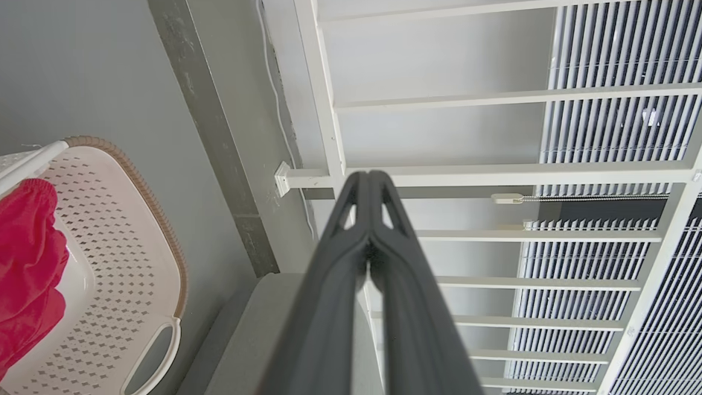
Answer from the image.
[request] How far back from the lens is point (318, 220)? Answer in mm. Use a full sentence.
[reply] Seen from the camera, point (318, 220) lies at a depth of 1322 mm.
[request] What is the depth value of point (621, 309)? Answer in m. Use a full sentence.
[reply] From where the picture was taken, point (621, 309) is about 1.167 m away.
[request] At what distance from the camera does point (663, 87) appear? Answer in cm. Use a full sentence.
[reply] The distance from the camera to point (663, 87) is 72.0 cm.
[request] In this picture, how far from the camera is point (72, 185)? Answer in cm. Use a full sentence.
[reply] Point (72, 185) has a depth from the camera of 44.3 cm.
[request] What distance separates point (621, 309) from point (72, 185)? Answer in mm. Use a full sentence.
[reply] A string stretched from point (621, 309) to point (72, 185) would measure 1457 mm.
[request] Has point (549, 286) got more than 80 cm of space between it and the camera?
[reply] Yes.
